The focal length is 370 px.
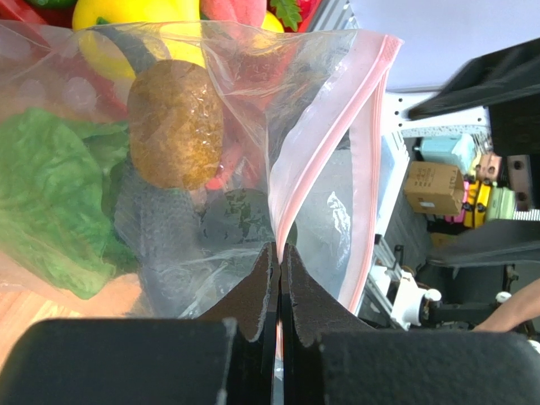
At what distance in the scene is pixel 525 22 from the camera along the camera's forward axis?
24.37 inches

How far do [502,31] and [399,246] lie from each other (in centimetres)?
301.5

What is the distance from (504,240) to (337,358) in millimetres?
189

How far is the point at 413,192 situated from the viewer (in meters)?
3.40

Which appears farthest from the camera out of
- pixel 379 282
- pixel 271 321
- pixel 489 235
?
pixel 379 282

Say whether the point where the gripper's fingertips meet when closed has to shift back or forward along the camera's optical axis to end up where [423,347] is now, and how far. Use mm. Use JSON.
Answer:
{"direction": "back", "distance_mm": 118}

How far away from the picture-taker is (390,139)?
0.99m

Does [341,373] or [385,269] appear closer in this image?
[341,373]

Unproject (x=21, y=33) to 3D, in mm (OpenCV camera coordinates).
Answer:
(-172, -117, 258)

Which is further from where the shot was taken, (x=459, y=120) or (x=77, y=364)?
(x=459, y=120)

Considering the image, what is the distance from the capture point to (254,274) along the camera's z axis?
0.354ft

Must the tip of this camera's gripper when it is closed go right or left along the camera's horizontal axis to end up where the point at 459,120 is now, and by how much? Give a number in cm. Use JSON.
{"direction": "right", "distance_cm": 31.4}

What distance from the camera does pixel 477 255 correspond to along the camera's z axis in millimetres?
175

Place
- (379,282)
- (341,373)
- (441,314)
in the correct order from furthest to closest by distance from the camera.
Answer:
(441,314) → (379,282) → (341,373)

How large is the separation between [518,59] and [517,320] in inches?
35.89

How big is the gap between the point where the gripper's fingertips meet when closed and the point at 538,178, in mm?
176

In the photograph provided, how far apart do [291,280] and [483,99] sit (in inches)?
5.15

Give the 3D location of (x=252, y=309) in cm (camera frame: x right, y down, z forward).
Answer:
(-0.4, 2.4, 8.2)

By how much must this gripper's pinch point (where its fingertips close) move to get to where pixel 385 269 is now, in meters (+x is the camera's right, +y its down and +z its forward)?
(0.316, 0.166, 0.850)

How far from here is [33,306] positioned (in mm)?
349

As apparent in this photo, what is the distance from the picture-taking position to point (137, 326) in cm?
3.4

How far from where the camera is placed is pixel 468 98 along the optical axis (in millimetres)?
164

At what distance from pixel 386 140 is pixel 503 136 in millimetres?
774

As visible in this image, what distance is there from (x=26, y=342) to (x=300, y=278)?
0.08m

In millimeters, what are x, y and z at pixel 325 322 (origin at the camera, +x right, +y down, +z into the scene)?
(12, 25, 75)

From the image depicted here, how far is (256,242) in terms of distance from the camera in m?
0.16

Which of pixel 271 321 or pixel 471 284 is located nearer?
pixel 271 321
